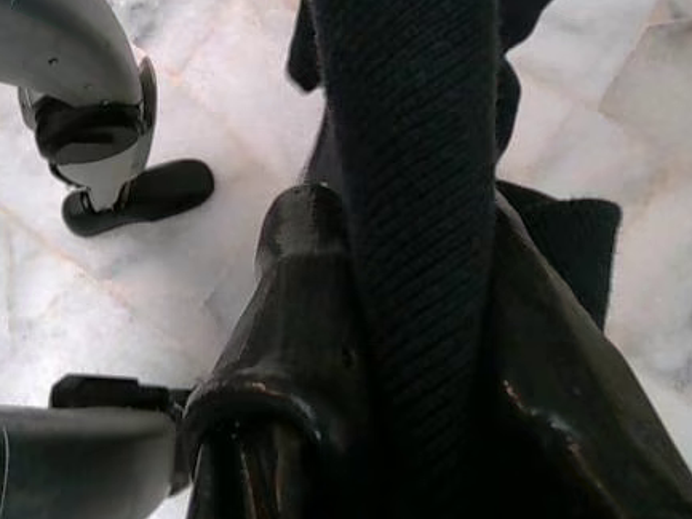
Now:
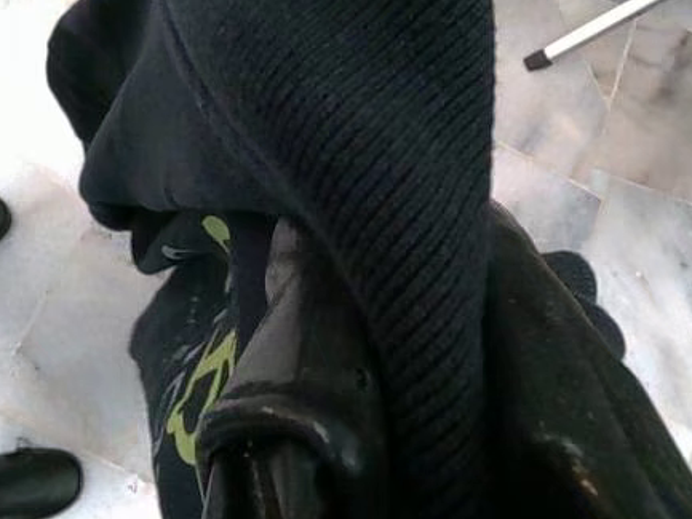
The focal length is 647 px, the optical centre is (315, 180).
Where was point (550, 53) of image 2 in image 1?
out of view
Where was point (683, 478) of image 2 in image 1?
on the gripper
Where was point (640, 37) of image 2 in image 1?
out of view
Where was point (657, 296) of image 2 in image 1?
out of view
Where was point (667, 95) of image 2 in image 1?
out of view
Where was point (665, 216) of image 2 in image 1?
out of view
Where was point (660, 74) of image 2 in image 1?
out of view
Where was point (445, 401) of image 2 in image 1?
on the gripper
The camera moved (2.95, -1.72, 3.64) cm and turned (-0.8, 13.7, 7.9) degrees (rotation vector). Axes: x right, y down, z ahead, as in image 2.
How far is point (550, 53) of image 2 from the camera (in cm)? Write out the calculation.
In image 1: out of view, so can't triangulate
Depth ≈ 95.3 cm
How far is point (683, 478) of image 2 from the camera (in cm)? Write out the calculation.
In image 1: it moves with the camera, so can't triangulate
Depth ≈ 5.5 cm
